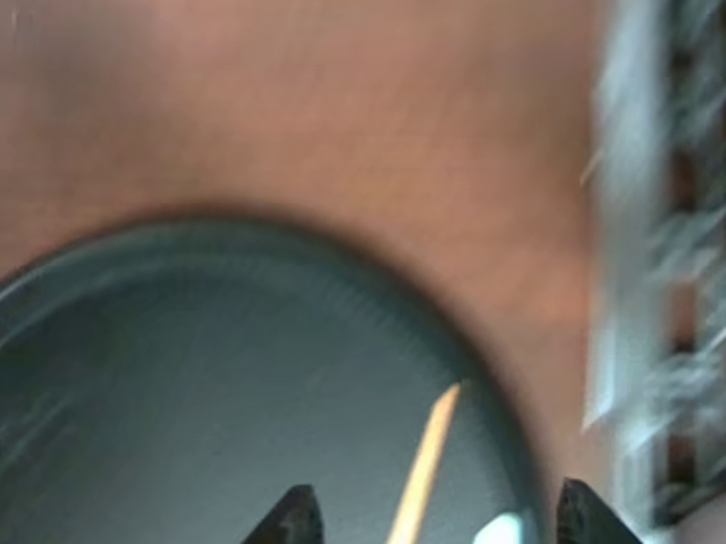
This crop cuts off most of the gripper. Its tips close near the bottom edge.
Prompt: What is the distance that the fingertips are from the chopstick seen at (417, 503)? (in centimeters) Roughly is fine. Answer in JSON.
Response: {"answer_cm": 20}

